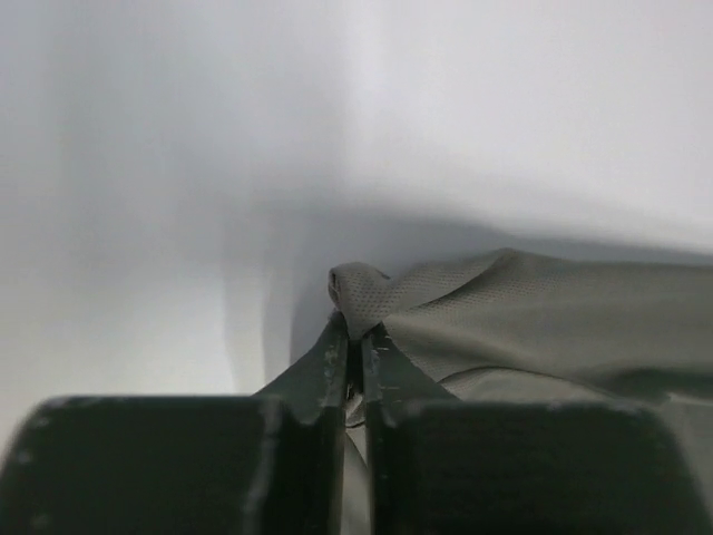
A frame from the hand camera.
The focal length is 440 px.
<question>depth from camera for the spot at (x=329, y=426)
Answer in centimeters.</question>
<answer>It's 5.8 centimeters away.</answer>
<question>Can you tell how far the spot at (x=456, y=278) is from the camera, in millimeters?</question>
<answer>The depth is 164 millimeters.</answer>
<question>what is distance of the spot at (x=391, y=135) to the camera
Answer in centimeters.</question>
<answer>About 15.7 centimeters from the camera.</answer>
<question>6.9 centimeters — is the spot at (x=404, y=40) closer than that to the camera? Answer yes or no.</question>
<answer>no</answer>
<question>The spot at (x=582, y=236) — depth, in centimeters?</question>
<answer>I'd estimate 19.6 centimeters.</answer>
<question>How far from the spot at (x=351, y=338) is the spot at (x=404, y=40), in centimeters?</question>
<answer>Straight line: 10.1 centimeters.</answer>
